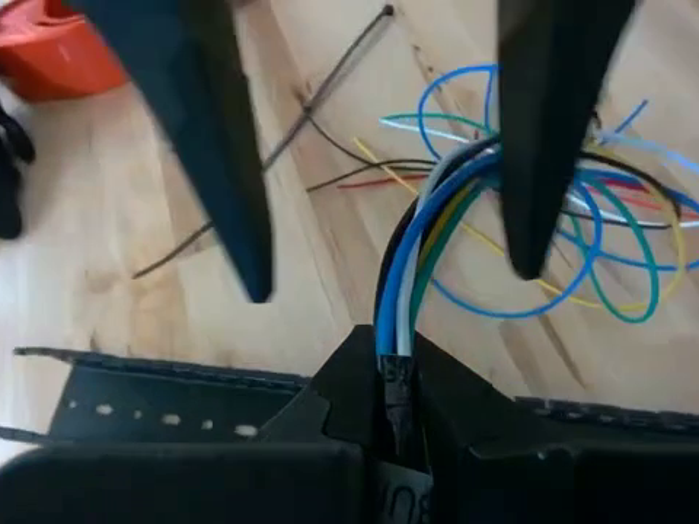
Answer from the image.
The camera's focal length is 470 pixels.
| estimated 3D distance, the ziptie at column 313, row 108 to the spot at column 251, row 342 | 18.4 centimetres |
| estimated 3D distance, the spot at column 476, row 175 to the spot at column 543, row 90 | 2.7 centimetres |
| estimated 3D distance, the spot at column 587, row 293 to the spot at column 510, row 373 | 6.0 centimetres |
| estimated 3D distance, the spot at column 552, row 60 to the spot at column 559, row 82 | 0.3 centimetres |
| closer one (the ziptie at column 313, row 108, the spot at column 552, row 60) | The spot at column 552, row 60 |
